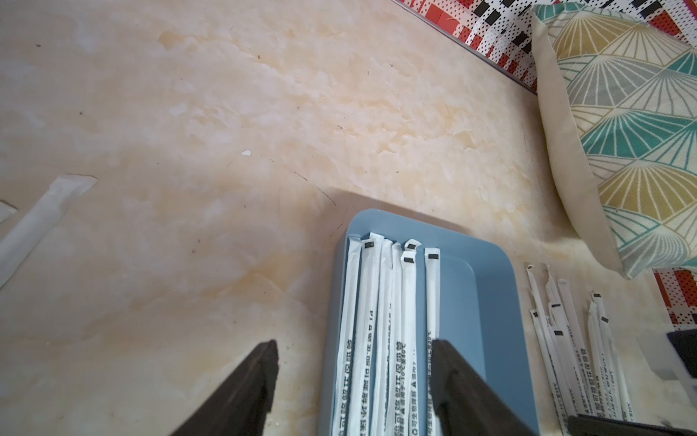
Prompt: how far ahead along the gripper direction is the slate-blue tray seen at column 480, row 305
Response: 12.9 cm

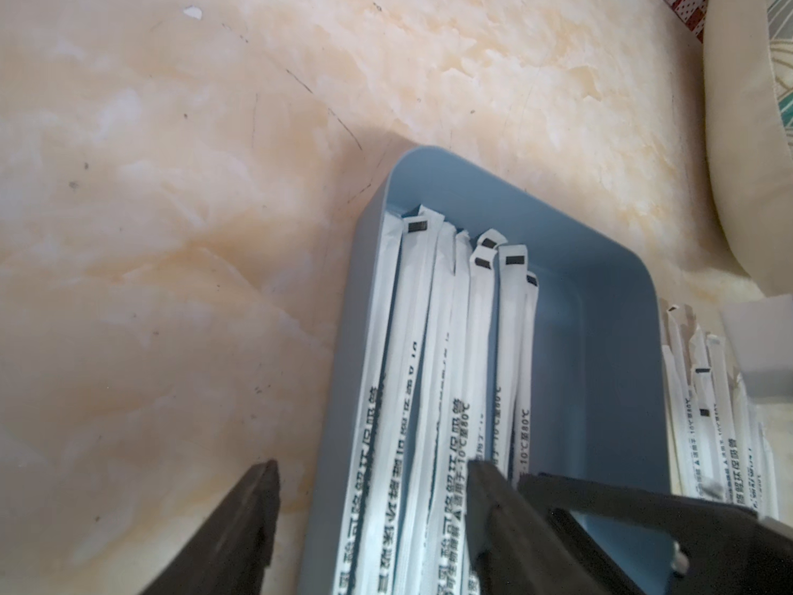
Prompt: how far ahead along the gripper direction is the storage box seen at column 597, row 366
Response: 11.2 cm

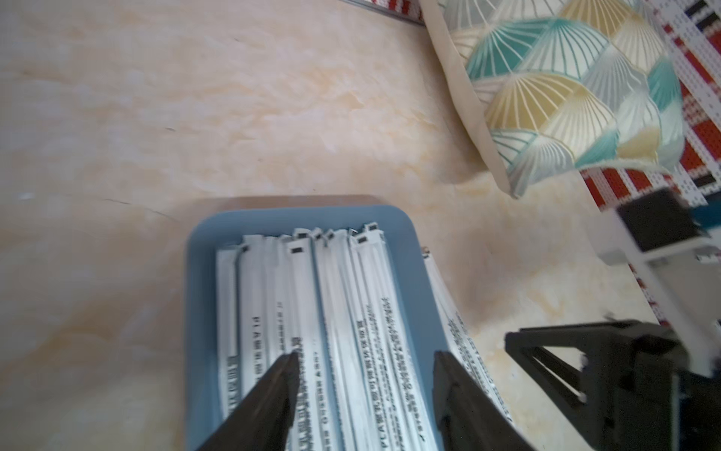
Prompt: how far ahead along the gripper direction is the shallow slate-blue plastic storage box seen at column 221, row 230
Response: 10.6 cm

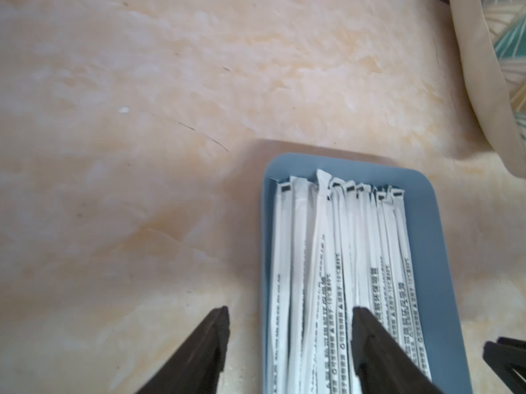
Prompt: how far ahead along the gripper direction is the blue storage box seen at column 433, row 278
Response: 10.0 cm

